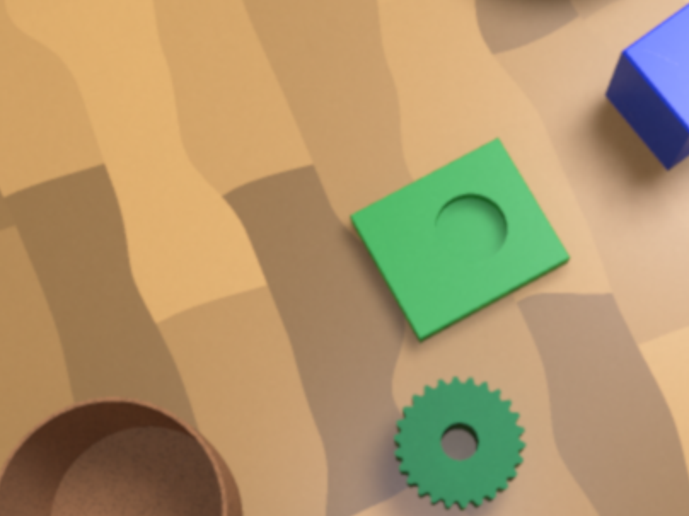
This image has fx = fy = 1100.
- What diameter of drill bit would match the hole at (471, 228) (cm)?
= 2.7
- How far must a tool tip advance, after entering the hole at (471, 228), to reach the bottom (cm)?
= 0.6
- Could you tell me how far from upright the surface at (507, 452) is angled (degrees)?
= 90
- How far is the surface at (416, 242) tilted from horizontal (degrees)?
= 0
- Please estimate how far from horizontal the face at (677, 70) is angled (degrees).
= 0
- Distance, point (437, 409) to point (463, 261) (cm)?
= 6.2
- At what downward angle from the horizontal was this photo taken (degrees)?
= 74
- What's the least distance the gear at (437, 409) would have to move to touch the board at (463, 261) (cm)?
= 1.8
